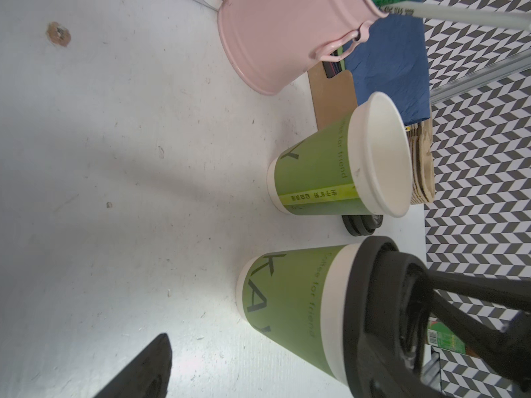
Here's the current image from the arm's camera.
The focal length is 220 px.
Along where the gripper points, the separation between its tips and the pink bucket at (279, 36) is 0.159 m.
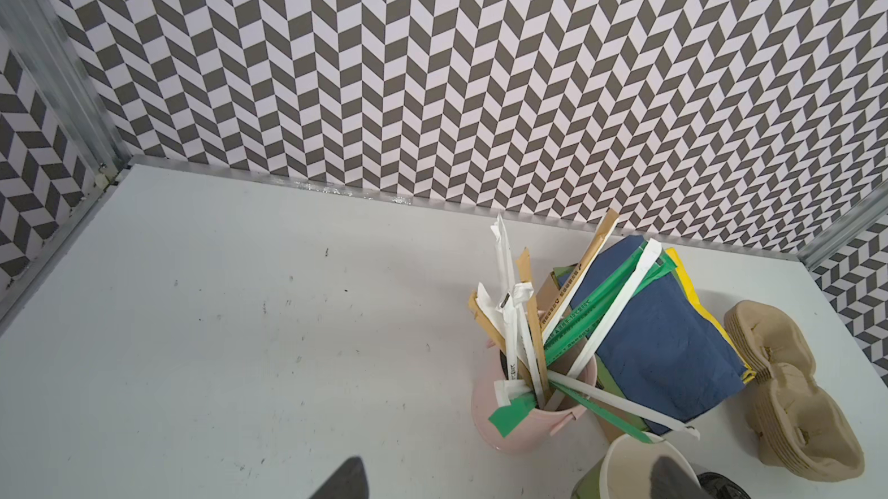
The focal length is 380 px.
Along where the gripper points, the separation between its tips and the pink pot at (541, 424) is 0.167 m.
